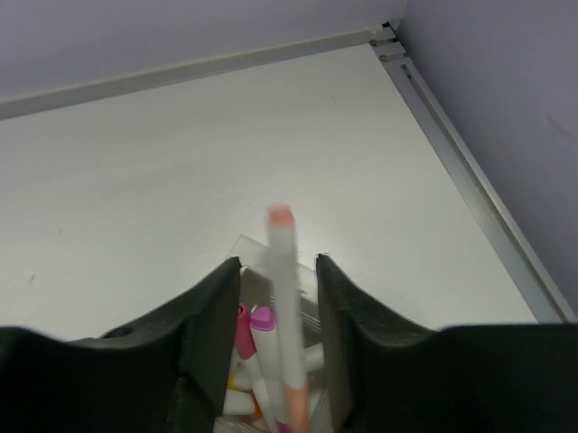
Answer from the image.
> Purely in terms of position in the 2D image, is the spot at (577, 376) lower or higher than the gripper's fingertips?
Lower
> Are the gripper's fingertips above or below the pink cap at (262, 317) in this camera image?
Above
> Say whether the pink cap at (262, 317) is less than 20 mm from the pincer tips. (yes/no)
No
